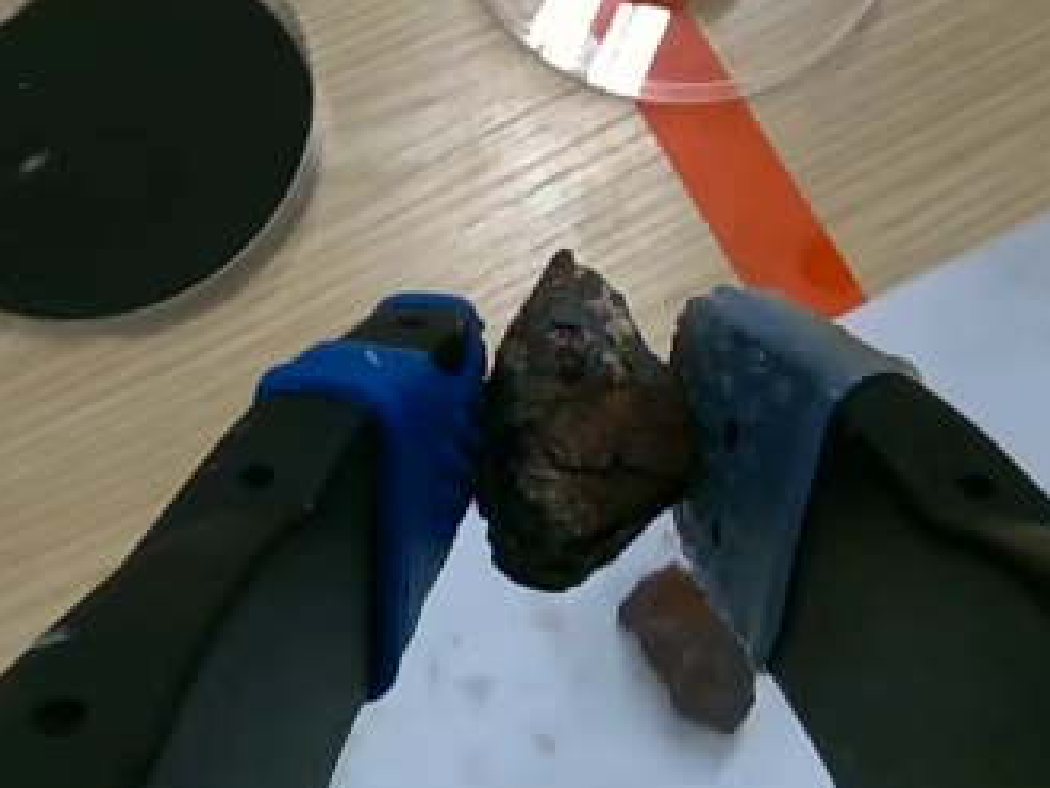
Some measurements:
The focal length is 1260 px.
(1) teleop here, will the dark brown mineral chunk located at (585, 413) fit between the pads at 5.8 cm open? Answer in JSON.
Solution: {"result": true}
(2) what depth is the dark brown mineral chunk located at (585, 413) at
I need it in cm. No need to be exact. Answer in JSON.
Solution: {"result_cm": 14}
